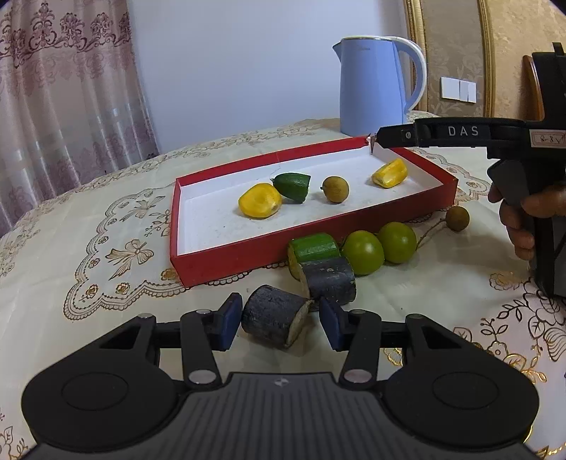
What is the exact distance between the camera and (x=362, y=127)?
1.694ft

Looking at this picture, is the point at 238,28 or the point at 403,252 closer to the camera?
the point at 403,252

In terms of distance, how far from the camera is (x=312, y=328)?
0.171 meters

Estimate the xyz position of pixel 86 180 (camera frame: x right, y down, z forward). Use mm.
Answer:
(-754, -210, 811)

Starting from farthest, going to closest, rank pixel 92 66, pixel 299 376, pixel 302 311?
pixel 92 66
pixel 302 311
pixel 299 376

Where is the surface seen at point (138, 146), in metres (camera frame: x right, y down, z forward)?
(-0.733, -0.454, 1.168)

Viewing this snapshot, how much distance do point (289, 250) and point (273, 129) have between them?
53.1cm

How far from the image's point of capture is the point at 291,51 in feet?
3.304

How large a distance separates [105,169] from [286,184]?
3.478ft

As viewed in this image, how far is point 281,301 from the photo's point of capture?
0.504ft

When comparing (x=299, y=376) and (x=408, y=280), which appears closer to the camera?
(x=299, y=376)

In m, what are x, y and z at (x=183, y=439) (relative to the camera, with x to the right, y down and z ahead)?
(-0.019, 0.041, 0.038)

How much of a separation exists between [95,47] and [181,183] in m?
1.099

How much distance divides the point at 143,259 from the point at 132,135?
3.845 ft

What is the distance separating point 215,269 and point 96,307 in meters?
0.130

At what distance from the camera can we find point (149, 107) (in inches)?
44.32

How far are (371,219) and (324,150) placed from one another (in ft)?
0.649

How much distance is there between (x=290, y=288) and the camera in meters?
0.207

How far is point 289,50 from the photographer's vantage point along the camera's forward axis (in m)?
1.005

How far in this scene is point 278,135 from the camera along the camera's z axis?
0.595m

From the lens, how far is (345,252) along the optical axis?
200mm

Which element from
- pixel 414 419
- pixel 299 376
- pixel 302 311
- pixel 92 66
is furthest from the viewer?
pixel 92 66

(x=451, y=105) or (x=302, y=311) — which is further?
(x=451, y=105)
